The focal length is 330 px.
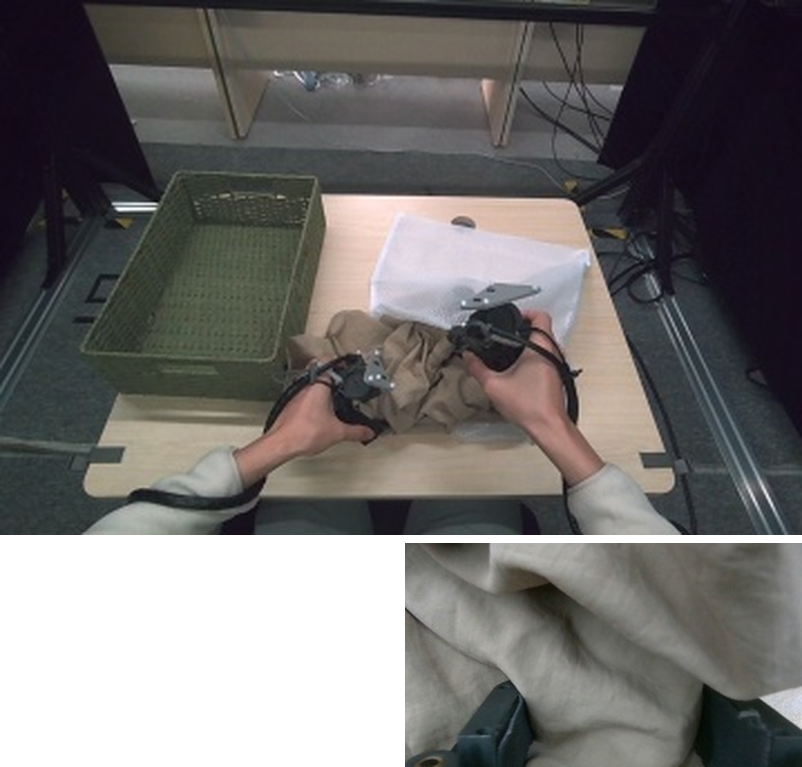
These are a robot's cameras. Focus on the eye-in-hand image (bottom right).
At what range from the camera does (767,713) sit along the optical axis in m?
0.079

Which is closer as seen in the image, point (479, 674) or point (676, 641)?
point (676, 641)

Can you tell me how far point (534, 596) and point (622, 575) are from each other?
0.124 ft

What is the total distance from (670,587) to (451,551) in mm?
62

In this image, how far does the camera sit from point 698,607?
0.215ft

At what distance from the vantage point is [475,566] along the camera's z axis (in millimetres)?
88

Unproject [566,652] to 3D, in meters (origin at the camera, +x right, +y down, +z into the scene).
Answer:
(-0.010, -0.001, 0.090)

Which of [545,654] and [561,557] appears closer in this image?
[561,557]

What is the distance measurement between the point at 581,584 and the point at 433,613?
2.25 inches

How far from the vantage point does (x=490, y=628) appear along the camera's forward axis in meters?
0.093

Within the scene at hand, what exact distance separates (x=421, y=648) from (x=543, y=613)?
45 mm

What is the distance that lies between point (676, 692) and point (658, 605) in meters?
0.030

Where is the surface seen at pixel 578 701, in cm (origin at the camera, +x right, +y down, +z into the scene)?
(-0.7, 1.2, 8.7)

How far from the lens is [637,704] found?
8.6cm

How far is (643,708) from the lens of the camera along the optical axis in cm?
8.6

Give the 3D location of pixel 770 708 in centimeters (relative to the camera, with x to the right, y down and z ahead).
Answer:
(4.0, 1.3, 8.0)

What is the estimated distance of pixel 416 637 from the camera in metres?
0.105

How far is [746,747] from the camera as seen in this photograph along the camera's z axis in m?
0.077

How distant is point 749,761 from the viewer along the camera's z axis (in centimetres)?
7.5

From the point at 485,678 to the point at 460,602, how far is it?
0.079 ft

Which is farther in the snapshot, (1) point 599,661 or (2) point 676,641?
(1) point 599,661
